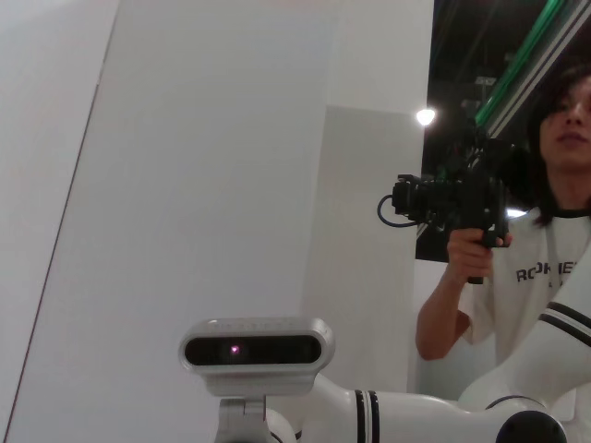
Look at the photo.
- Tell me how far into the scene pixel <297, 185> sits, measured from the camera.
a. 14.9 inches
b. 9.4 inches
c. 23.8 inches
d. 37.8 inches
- d.
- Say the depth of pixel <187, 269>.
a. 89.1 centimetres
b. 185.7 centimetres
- a.
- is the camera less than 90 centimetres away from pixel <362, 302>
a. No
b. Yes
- a.
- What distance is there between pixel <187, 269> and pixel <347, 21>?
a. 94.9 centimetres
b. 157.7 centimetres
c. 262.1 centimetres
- b.
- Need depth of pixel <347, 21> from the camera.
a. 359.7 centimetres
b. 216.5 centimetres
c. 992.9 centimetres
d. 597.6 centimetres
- b.
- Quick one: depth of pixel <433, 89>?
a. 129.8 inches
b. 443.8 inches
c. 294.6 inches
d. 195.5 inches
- d.
